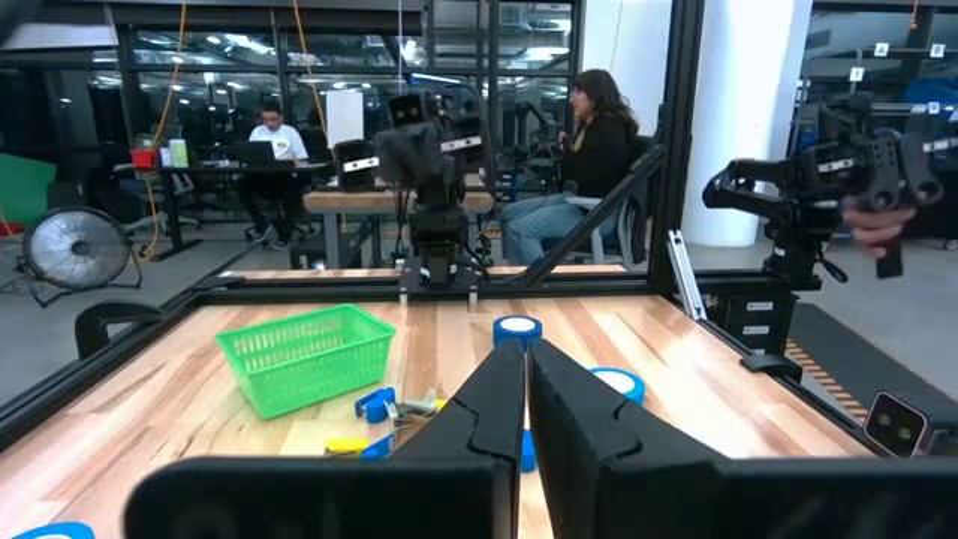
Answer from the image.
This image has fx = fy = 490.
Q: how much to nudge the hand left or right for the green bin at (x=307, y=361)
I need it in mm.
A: 172 mm left.
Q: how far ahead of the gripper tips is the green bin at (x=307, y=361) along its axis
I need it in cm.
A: ~29 cm.
